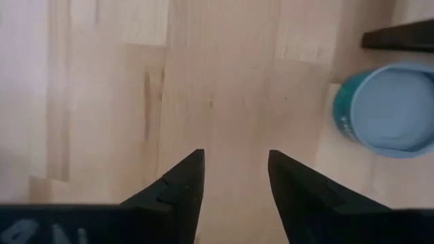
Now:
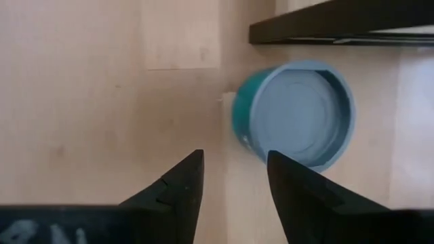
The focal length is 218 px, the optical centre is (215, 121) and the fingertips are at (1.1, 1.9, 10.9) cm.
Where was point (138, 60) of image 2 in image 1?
[271, 50]
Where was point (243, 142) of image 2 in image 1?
[342, 127]
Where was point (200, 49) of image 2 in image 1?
[318, 48]
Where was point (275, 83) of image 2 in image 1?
[377, 80]
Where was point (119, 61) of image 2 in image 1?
[259, 50]
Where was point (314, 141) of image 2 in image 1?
[412, 130]
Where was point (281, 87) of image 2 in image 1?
[381, 85]
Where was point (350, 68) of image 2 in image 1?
out of view
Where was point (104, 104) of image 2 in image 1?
[243, 78]
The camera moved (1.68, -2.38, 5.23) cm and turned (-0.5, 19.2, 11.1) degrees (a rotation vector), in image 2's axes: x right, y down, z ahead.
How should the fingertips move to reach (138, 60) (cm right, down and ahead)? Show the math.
In image 1: (271, 50)
Lens distortion: small
Corrected for the turn = (271, 50) rotated by (0.5, -19.2, -11.1) degrees = (183, 47)
Disparity in x = 183 - 138 = 45 px
Pixels from centre = 183 - 215 = -32 px
Depth = (focal length · move right - pixels from centre · move ahead) / disparity = (218 · 1.68 - (-32) · 5.23) / 45 = (366.24 - (-167.36)) / 45 = 533.6 / 45 = 11.9 cm
Right of the camera = (x - centre x) · depth / focal length = (138 - 215) · 11.9 / 218 = -4.2 cm
Down from the camera = (y - centre y) · depth / focal length = (60 - 121) · 11.9 / 218 = -3.3 cm
Offset = (right, down, depth) - fingertips = (-4.2, -3.3, 11.9) - (1.1, 1.9, 10.9) = (-5.3, -5.2, 1.0) cm
Between the fingers? no
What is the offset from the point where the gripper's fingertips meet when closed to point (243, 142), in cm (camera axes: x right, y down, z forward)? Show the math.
In image 1: (342, 127)
Lens distortion: small
Corrected for the turn = (342, 127) rotated by (0.5, -19.2, -11.1) degrees = (257, 109)
Disparity in y = 109 - 142 = -33 px
Pixels from centre = 109 - 121 = -12 px
Depth = (focal length · move down - pixels from centre · move ahead) / disparity = (218 · (-2.38) - (-12) · 5.23) / (-33) = (-518.84 - (-62.76)) / (-33) = -456.08 / (-33) = 13.8 cm
Right of the camera = (x - centre x) · depth / focal length = (243 - 215) · 13.8 / 218 = 1.8 cm
Down from the camera = (y - centre y) · depth / focal length = (142 - 121) · 13.8 / 218 = 1.3 cm
Offset = (right, down, depth) - fingertips = (1.8, 1.3, 13.8) - (1.1, 1.9, 10.9) = (0.7, -0.6, 2.9) cm
Between the fingers? no
